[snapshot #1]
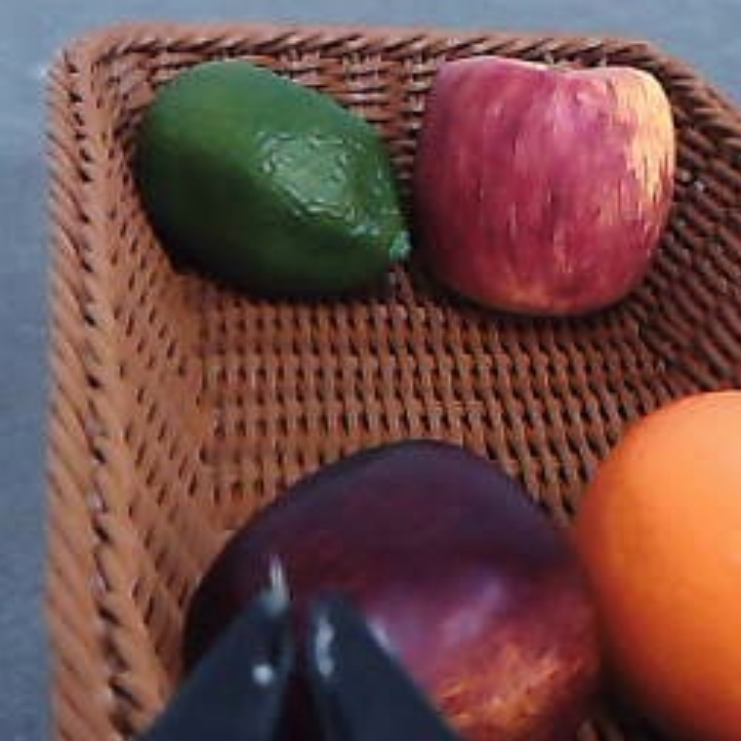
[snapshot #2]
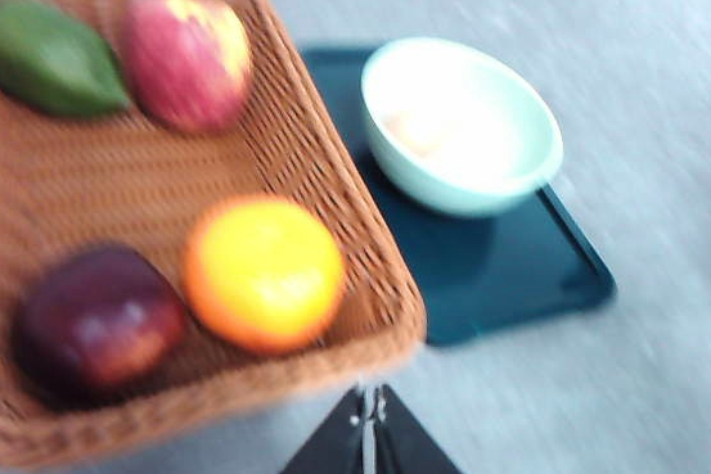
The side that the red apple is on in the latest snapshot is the left.
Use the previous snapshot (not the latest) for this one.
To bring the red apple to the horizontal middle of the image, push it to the left.
